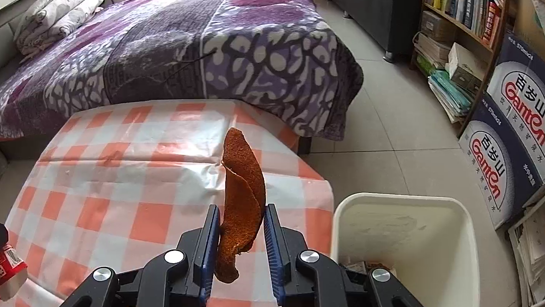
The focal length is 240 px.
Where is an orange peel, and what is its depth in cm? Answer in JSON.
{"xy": [241, 199], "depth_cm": 11.1}
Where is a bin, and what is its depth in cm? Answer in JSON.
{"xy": [402, 238], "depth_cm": 32.1}
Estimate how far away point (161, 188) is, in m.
0.32
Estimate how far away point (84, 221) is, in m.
0.30
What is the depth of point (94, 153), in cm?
37.8
